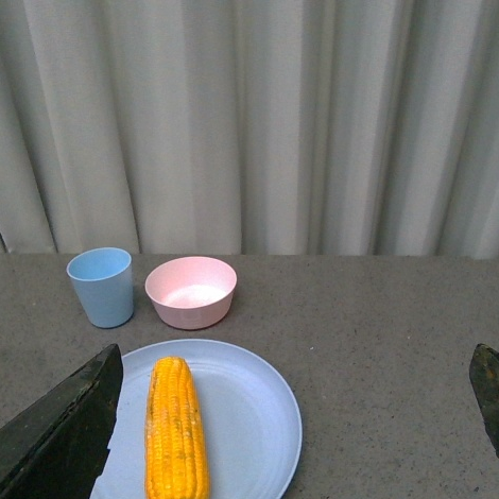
Which side should the gripper move toward to increase its distance from the corn? right
In image coordinates, must the plate at (248,403) move up or down to reach the corn? down
Can you tell if your hand is to the left of the plate at (248,403)? (Y/N) N
